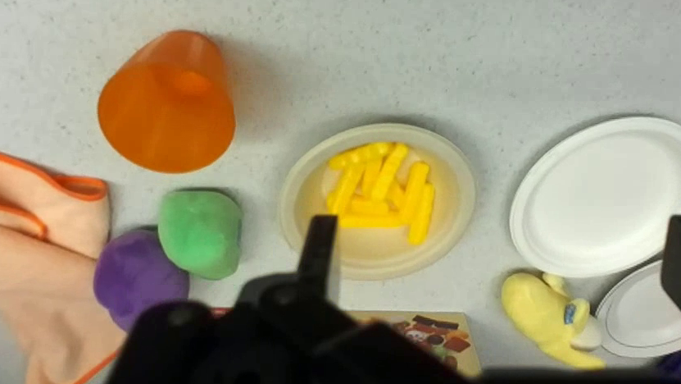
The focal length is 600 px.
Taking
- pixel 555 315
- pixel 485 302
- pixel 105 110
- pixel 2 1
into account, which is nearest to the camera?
pixel 105 110

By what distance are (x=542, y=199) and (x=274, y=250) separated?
0.788ft

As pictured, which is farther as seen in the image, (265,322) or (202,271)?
(202,271)

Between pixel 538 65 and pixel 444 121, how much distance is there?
83 millimetres

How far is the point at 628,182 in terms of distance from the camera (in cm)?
51.7

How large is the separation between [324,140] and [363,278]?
14.8 cm

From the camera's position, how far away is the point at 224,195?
498mm

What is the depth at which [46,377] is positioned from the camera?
567mm

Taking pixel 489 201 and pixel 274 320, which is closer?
pixel 274 320

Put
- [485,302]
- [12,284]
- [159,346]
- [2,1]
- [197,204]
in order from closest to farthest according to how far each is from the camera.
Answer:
[159,346] < [2,1] < [197,204] < [12,284] < [485,302]

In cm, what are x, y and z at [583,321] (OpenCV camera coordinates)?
(22.5, 11.9, 54.9)

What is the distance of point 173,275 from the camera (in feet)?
1.61

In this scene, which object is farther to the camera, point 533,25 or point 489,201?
point 489,201

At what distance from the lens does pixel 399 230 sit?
0.52 metres

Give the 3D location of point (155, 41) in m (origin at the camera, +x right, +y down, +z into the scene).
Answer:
(-0.118, -0.097, 0.390)

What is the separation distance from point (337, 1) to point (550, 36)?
0.16 meters

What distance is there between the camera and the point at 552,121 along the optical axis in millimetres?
477

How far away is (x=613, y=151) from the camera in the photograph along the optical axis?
1.622ft

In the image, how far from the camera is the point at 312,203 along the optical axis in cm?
49.7

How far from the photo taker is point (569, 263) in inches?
21.97

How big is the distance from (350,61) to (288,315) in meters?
0.35

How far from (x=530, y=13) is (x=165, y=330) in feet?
1.26

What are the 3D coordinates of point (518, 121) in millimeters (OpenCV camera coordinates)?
(144, -57, 475)
